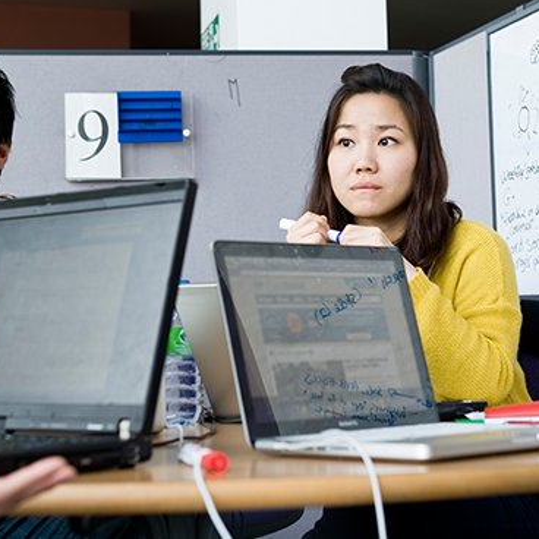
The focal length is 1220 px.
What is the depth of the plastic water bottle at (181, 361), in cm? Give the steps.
Endpoints: (177, 311), (184, 426)
Actual size ~ 13.9 cm
Size in pixels = sqrt((184 - 177)**2 + (426 - 311)**2) = 115 px
Distance from the camera = focal length * actual size / size in pixels = 1220 * 13.9 / 115 = 147.5 cm
